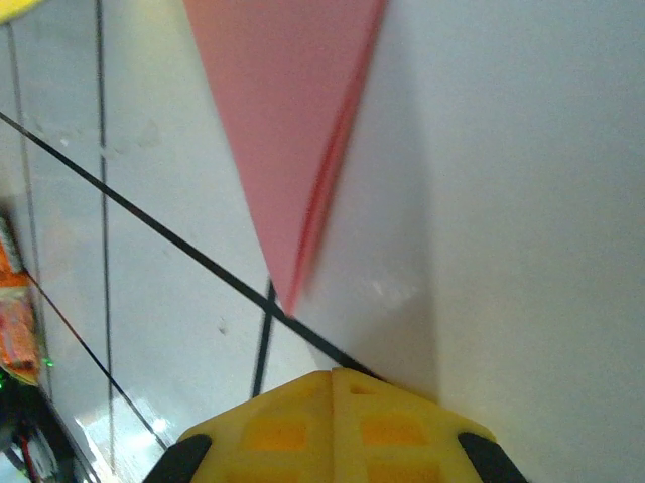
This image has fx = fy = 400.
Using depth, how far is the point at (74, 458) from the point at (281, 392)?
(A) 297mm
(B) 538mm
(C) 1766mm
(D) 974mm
A
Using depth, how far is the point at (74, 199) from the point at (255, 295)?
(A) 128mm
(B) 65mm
A
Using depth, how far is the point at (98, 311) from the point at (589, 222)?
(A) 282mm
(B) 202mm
B
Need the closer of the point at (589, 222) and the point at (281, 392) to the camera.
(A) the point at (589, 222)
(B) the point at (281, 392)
A
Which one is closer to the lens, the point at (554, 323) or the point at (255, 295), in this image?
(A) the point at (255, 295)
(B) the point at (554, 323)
B
